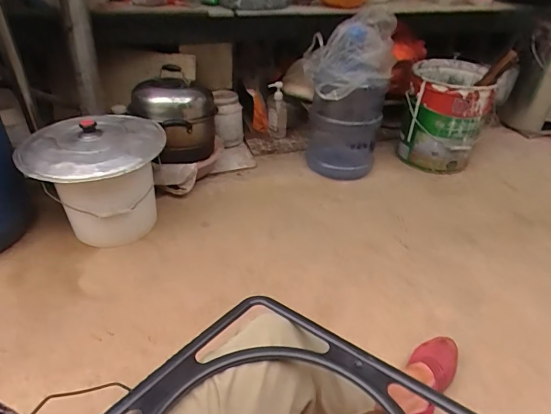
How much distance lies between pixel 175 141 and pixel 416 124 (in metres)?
0.832

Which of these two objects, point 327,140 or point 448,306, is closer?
point 448,306

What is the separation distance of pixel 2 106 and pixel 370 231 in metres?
1.341

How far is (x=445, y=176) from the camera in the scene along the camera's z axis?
4.740ft

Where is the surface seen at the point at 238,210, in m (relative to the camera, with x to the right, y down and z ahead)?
(-0.109, 0.012, 1.184)

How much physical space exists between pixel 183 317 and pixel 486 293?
0.769 m

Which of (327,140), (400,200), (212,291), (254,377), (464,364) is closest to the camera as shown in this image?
(254,377)

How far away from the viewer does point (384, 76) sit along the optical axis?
123.8 cm

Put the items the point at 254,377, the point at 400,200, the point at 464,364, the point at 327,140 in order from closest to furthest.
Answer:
1. the point at 254,377
2. the point at 464,364
3. the point at 400,200
4. the point at 327,140

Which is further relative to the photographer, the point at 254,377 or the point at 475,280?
the point at 475,280

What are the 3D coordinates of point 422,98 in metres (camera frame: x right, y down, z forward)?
(0.496, -0.365, 1.352)

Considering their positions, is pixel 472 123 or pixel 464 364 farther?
pixel 472 123

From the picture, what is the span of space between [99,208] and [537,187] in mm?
1387

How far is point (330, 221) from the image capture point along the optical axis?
1.187 meters

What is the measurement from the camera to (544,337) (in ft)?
3.121

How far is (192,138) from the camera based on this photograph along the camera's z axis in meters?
1.271

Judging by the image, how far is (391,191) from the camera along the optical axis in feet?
4.439

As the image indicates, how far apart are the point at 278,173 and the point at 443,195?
563 millimetres

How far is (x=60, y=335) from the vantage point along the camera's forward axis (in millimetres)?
889

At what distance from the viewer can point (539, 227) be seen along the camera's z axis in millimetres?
1222

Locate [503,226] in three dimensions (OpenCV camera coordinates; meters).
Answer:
(0.696, 0.058, 1.223)

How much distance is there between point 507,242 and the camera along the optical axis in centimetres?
117.6

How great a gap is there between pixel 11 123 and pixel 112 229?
660mm
